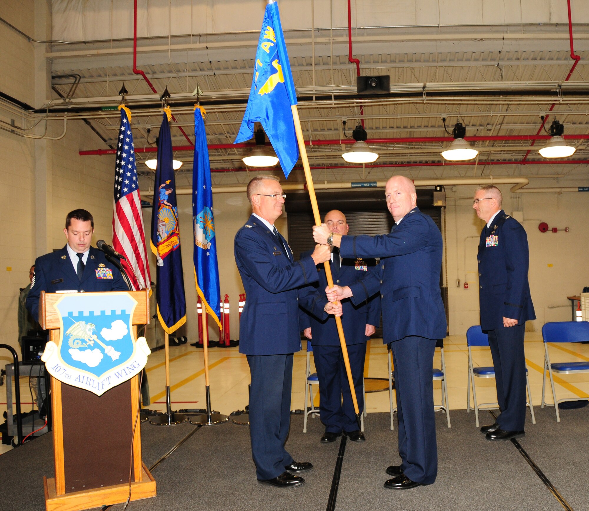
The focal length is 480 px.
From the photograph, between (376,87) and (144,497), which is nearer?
(144,497)

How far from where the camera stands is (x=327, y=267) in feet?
9.59

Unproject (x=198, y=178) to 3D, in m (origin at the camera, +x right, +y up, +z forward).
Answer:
(-0.93, 0.74, 4.65)

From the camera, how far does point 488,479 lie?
9.45 ft

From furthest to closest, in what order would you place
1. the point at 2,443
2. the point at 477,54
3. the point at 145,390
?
the point at 477,54 → the point at 145,390 → the point at 2,443

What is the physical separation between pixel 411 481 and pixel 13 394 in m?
6.05

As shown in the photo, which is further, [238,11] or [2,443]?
[238,11]

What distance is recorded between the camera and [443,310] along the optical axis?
2881 millimetres

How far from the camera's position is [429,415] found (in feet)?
9.07

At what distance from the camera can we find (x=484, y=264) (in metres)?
3.98

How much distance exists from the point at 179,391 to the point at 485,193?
4.61m

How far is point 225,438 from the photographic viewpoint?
387 centimetres

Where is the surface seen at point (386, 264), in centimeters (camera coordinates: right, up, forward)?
(57, -5, 299)

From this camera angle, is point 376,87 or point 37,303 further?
point 376,87

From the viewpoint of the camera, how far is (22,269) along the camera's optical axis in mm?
8336

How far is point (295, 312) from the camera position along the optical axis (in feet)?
9.84

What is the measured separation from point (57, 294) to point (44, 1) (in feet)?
25.4

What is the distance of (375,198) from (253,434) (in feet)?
28.0

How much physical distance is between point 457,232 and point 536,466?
949 centimetres

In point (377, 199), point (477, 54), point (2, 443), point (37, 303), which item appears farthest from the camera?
point (377, 199)

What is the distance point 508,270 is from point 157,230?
315 cm

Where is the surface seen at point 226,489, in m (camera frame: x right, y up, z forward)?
(-0.40, -1.38, 2.84)

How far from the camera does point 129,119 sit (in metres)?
5.15
